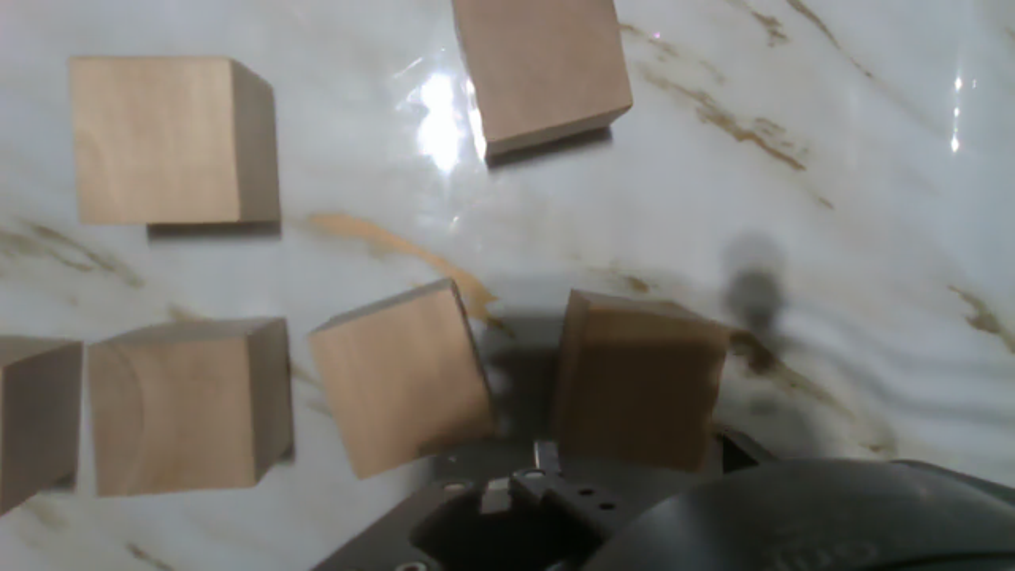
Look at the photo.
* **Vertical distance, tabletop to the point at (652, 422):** 62 millimeters
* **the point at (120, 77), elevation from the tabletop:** 59 millimeters
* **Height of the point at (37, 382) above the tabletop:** 34 millimeters
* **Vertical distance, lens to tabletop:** 335 millimeters
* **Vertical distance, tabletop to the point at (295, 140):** 0 millimeters
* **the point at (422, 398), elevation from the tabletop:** 57 millimeters
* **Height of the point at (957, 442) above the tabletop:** 0 millimeters
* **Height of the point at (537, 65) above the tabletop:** 62 millimeters
